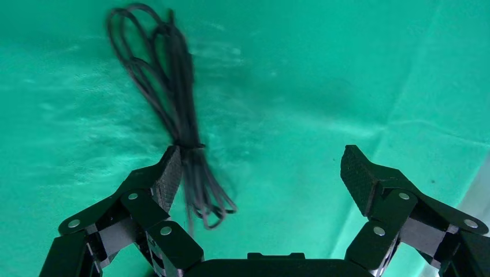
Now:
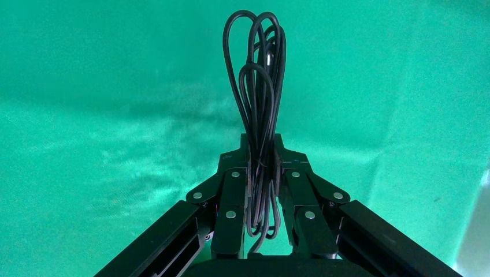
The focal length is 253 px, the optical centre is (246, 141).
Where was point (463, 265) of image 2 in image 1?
hidden
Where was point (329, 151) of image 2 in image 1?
[328, 122]
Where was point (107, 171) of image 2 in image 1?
[53, 129]
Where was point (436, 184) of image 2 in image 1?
[434, 165]
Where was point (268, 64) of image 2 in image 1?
moved
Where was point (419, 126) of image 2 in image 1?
[429, 100]
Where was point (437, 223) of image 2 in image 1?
hidden
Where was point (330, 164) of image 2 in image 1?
[327, 137]
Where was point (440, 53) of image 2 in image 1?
[467, 15]
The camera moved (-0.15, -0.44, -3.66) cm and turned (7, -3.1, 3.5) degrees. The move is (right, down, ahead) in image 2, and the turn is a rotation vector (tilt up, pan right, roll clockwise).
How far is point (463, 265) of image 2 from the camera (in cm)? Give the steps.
Same point in image 1: hidden, so can't triangulate
Estimated depth ≈ 33.9 cm
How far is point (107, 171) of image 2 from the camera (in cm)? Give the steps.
Same point in image 1: (53, 129)
Lens distortion: small
With the camera's turn undone = (53, 129) rotated by (-7, 3.1, -3.5) degrees = (74, 171)
Shift in x = 74 - 107 = -33 px
Pixels from centre = 74 - 246 = -172 px
Depth = (focal length * move right - pixels from centre * move ahead) / shift = (253 * (-0.15) - (-172) * (-3.66)) / (-33) = (-37.95 - 629.52) / (-33) = -667.47 / (-33) = 20.2 cm
